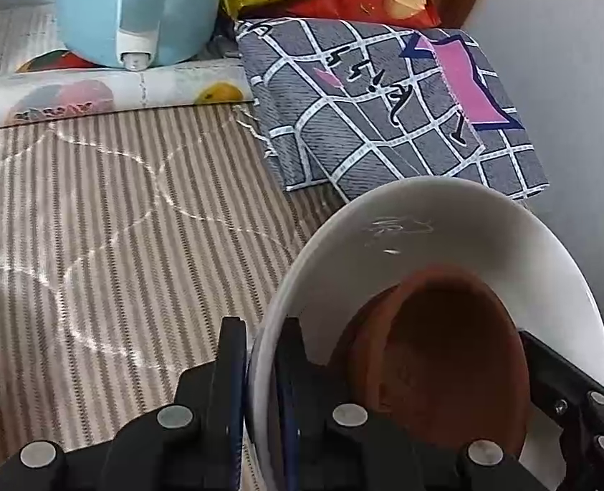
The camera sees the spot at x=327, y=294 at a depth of 4.8 inches.
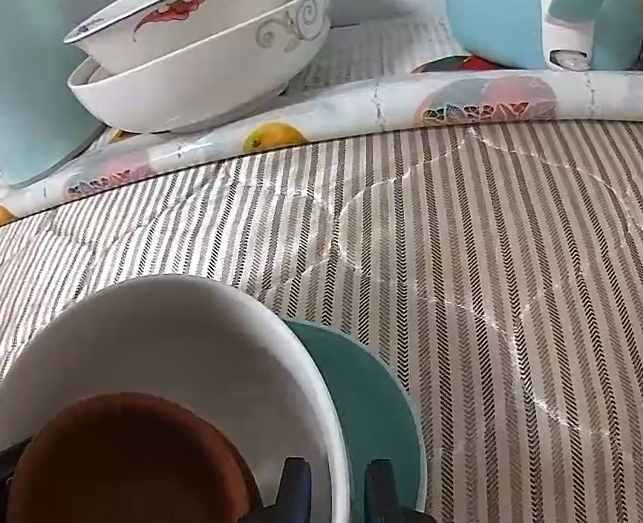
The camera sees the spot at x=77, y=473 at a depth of 4.4 inches.
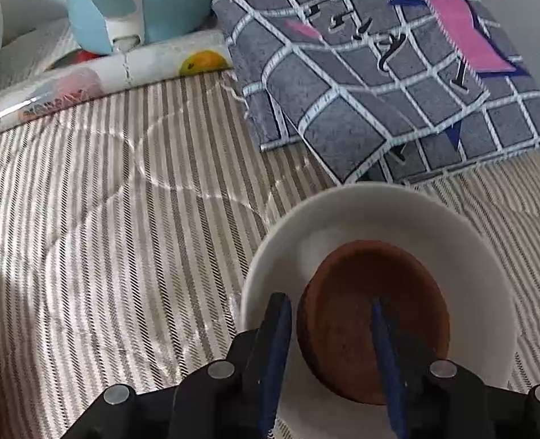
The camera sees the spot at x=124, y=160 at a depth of 8.9 inches.
